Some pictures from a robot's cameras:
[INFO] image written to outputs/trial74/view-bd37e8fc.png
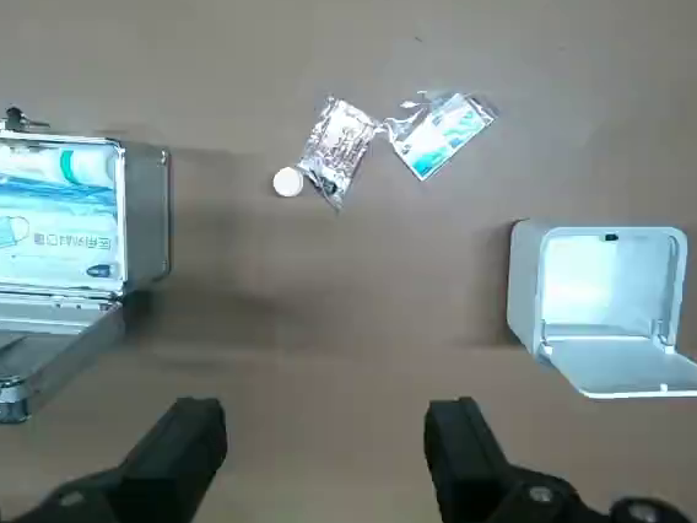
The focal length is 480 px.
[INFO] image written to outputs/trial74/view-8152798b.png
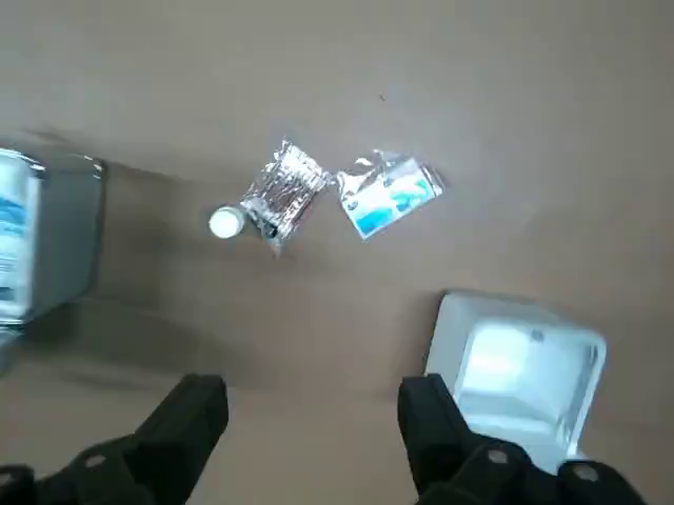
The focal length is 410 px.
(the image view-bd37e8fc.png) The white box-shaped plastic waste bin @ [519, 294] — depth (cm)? approximately 53.7 centimeters
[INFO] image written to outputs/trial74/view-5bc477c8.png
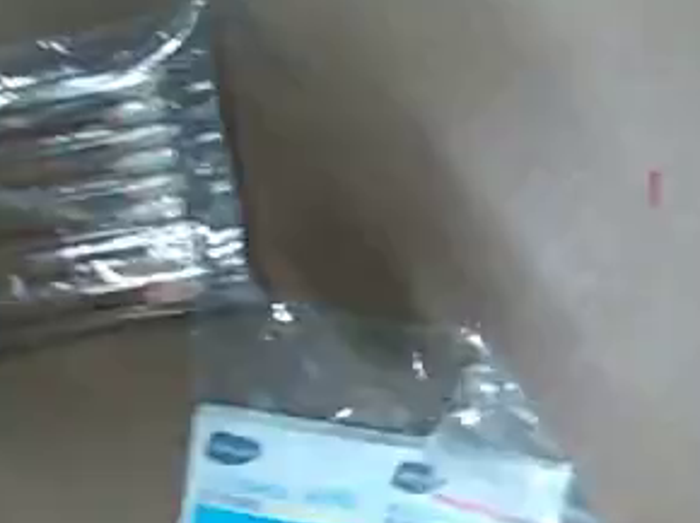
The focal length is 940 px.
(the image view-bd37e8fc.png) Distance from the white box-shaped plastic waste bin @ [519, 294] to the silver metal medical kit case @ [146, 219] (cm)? approximately 42.6 centimeters
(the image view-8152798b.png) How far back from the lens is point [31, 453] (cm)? approximately 54.0 centimeters
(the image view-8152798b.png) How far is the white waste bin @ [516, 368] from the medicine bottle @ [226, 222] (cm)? approximately 41.4 centimeters
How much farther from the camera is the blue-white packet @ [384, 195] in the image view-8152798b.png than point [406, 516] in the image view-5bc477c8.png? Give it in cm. 24.4 centimeters
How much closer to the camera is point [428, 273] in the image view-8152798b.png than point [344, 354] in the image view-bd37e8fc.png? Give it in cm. 10.5 centimeters
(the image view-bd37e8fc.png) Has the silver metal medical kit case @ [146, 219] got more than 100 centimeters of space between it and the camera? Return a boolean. false
